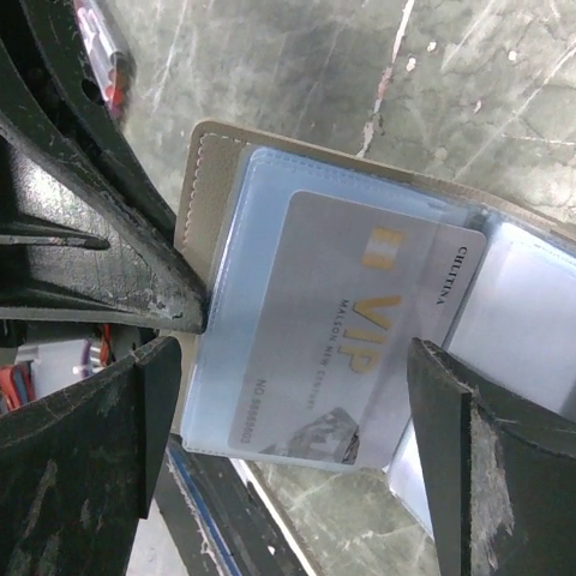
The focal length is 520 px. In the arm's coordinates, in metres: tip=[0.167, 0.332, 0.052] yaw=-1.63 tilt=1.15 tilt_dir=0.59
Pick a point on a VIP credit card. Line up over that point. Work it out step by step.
VIP credit card: pixel (335, 325)
Going straight down, the gripper lands at: (292, 350)
Gap right in the picture ≈ 0.012 m
Gap up in the picture ≈ 0.008 m
Picture right, in the arm's axes = (cos(yaw), sin(yaw)) = (cos(-1.63), sin(-1.63)) = (-0.059, -0.998)
Picture up, in the arm's axes = (-sin(yaw), cos(yaw)) = (0.998, -0.059)
Move = gap right × picture right + gap up × picture up = 0.012 × (-0.059, -0.998) + 0.008 × (0.998, -0.059) = (0.007, -0.012) m
New position = tip + move = (0.167, 0.332) + (0.007, -0.012) = (0.174, 0.320) m
Distance to move = √(0.007² + (-0.012)²) = 0.014 m
Lined up already (within 0.02 m)? 0.014 < 0.02, so yes
